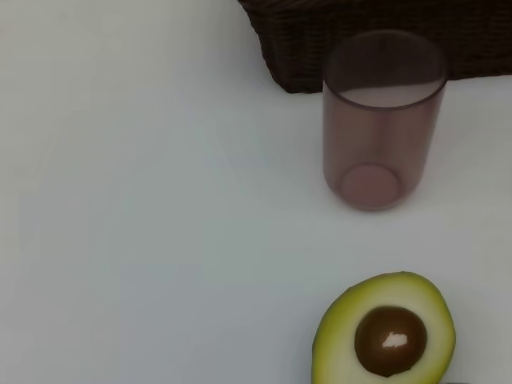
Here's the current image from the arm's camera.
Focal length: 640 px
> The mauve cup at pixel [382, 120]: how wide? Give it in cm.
5.7 cm
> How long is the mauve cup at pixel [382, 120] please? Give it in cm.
10.2 cm
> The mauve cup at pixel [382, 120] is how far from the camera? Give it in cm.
31.7 cm
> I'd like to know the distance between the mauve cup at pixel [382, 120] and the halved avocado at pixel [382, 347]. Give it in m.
0.111 m
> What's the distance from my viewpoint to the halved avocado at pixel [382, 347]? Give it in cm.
29.0 cm
